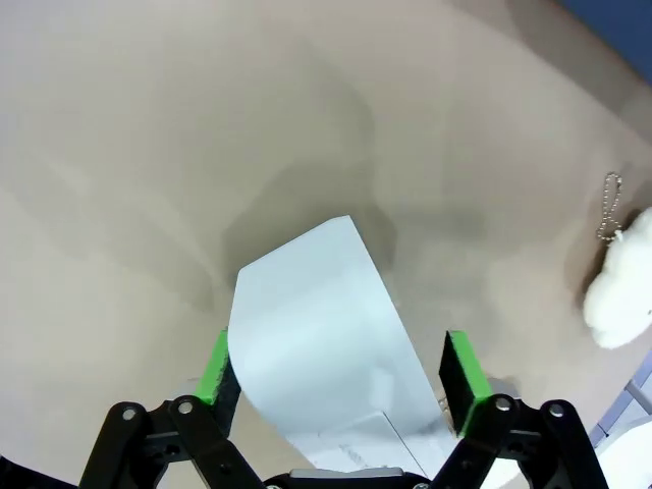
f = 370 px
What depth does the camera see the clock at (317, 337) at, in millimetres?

97 mm

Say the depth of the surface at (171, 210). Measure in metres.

0.141 m

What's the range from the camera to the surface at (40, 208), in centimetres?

12.9 cm

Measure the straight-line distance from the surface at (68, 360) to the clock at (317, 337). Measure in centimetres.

15.9 cm

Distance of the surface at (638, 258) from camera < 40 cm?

Yes

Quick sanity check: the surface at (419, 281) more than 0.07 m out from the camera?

Yes

